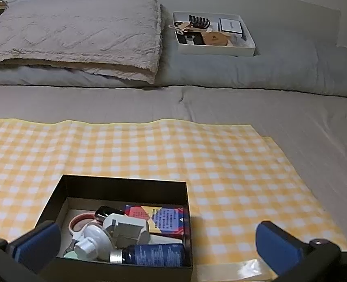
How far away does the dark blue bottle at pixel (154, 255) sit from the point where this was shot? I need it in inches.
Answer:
Estimated at 13.5 inches.
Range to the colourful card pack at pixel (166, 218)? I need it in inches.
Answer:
Maybe 17.4 inches.
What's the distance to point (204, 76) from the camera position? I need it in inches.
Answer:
The camera is 44.4 inches from point (204, 76).
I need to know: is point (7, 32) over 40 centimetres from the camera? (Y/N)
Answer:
Y
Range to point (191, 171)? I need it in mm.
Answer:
It's roughly 614 millimetres from the lens.
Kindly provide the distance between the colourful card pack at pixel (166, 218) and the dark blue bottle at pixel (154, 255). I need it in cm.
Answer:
I get 10.1 centimetres.
